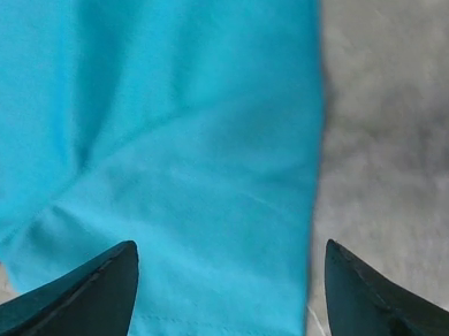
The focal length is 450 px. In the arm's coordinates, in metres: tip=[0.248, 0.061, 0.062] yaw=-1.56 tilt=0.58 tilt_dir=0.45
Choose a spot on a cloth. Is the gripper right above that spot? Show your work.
Cloth: pixel (89, 88)
Where the gripper would land: (265, 202)
Offset right in the picture: about -0.075 m
Offset up in the picture: about 0.047 m
Picture right, in the arm's axes = (cos(yaw), sin(yaw)) = (cos(-1.56), sin(-1.56)) = (0.011, -1.000)
Picture up, in the arm's axes = (-sin(yaw), cos(yaw)) = (1.000, 0.011)
Move = offset right * picture right + offset up * picture up = -0.075 * (0.011, -1.000) + 0.047 * (1.000, 0.011) = (0.046, 0.076) m
Target = tip + move = (0.248, 0.061) + (0.046, 0.076) = (0.294, 0.137) m
Distance to move = sqrt(0.046^2 + 0.076^2) = 0.089 m
Lined up (within 0.02 m)? 0.089 >= 0.02, so no
